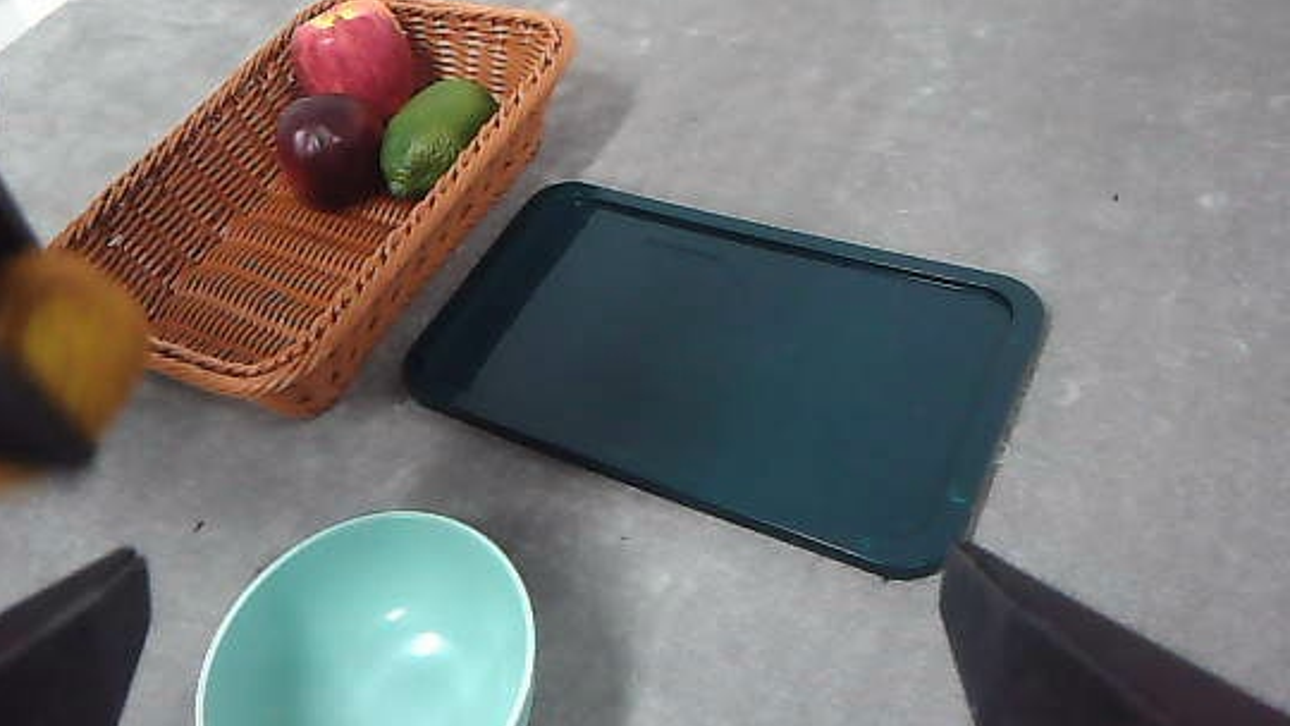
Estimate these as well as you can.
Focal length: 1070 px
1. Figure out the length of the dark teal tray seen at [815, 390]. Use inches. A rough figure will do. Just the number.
10
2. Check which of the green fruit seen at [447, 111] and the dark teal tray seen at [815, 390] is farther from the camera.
green fruit
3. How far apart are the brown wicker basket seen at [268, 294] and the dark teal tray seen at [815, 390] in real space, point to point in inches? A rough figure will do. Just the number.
11
